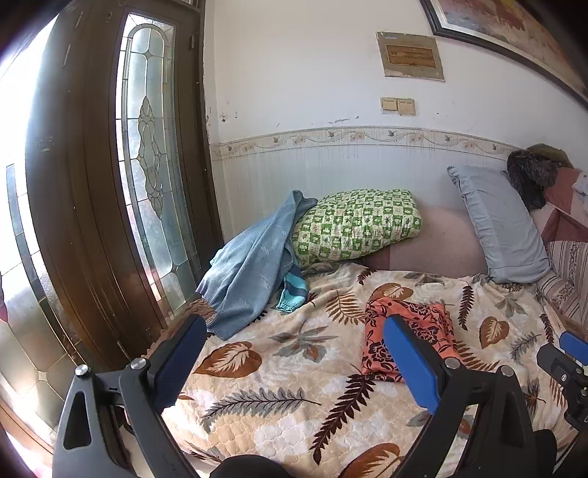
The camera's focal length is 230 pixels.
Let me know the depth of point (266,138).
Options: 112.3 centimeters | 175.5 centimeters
112.3 centimeters

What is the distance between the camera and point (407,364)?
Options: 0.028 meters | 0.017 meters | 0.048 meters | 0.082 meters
0.082 meters

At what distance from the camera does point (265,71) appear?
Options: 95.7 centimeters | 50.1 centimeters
95.7 centimeters

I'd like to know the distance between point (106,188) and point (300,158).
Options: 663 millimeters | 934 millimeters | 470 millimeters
934 millimeters

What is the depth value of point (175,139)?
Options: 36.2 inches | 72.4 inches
36.2 inches

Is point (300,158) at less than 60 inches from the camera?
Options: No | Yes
Yes

